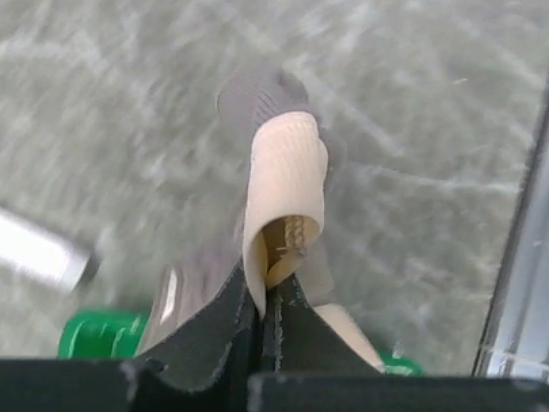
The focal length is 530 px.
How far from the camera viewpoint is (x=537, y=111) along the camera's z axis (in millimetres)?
438

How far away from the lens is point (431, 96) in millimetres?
441

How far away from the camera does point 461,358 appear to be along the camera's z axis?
40.9cm

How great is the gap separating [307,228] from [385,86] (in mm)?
367

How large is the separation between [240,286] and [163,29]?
1.268 ft

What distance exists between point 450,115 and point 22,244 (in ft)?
1.171

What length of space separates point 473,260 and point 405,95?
147mm

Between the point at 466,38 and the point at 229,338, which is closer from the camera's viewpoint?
the point at 229,338

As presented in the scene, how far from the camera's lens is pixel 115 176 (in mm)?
436

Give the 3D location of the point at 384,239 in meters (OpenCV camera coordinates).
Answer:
(0.088, 0.027, 0.424)

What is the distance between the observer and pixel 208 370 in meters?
0.074

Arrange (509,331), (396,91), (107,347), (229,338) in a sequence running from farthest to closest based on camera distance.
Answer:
(396,91) > (509,331) > (107,347) > (229,338)

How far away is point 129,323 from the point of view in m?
0.356

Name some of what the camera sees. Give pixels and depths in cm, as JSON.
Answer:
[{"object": "beige waistband", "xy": [286, 183], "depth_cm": 10.2}]

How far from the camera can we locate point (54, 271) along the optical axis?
1.323 feet

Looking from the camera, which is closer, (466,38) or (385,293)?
(385,293)

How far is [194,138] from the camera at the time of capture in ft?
1.443

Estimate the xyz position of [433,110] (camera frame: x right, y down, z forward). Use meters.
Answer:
(0.133, -0.080, 0.439)
